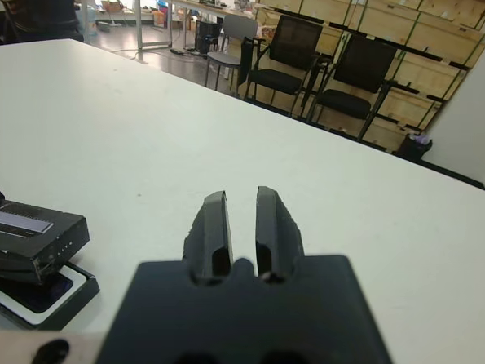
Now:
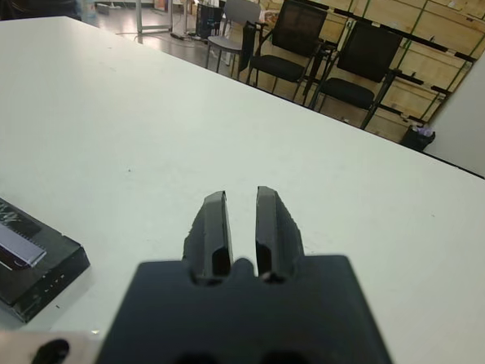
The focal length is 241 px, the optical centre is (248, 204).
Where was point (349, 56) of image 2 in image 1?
[345, 68]
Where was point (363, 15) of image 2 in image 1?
[357, 29]
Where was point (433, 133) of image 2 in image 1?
[430, 141]
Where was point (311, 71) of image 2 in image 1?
[308, 83]
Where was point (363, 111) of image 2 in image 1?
[360, 121]
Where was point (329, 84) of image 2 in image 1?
[326, 95]
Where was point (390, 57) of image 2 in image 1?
[386, 68]
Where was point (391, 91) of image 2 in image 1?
[387, 100]
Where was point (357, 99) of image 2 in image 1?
[354, 110]
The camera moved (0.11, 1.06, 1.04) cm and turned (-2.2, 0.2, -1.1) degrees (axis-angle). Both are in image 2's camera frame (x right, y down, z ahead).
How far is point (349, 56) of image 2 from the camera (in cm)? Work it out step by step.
In image 1: (345, 68)
Lens distortion: small
Corrected for the turn = (345, 68) rotated by (2.2, -0.2, 1.1) degrees = (349, 58)
Shift in y = 58 - 56 = 2 px, too small to triangulate
Estimated depth ≈ 211.2 cm
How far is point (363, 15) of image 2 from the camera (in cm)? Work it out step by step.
In image 1: (357, 29)
Lens distortion: small
Corrected for the turn = (357, 29) rotated by (2.2, -0.2, 1.1) degrees = (363, 17)
Shift in y = 17 - 15 = 2 px, too small to triangulate
Estimated depth ≈ 204.1 cm
